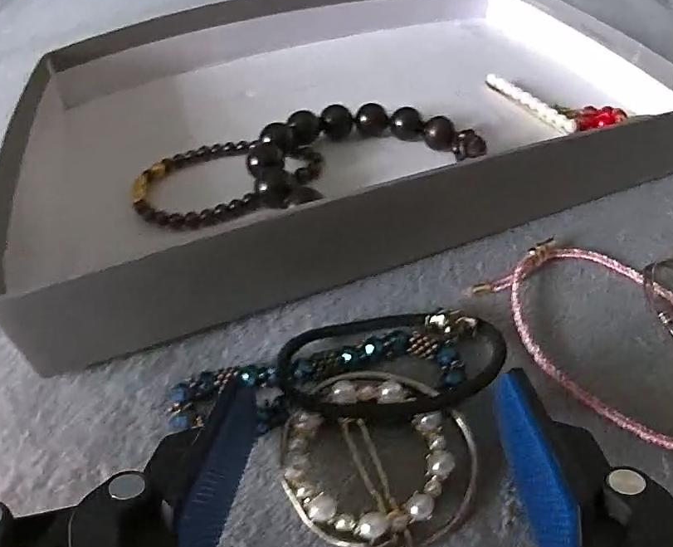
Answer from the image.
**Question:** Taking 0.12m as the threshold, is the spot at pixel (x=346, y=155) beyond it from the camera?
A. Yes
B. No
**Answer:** A

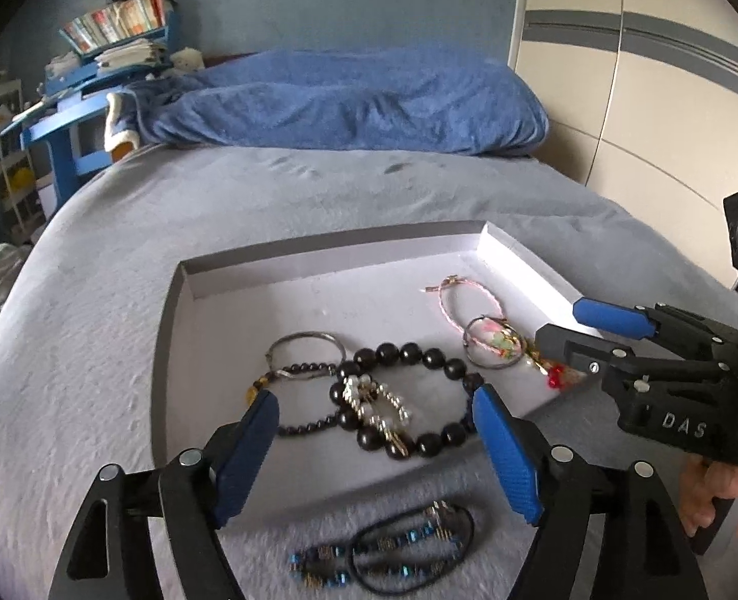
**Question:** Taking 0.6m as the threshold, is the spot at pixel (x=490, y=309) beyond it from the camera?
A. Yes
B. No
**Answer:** B

